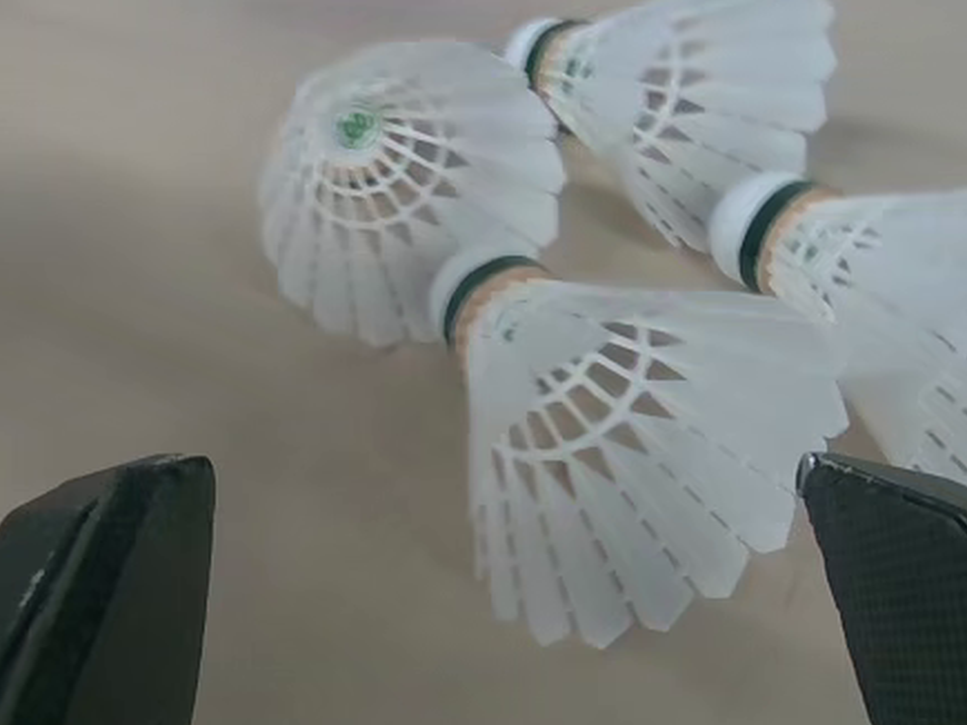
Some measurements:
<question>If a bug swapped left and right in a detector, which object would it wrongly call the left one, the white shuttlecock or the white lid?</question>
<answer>the white lid</answer>
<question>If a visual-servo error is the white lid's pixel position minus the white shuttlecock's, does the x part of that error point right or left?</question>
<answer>right</answer>
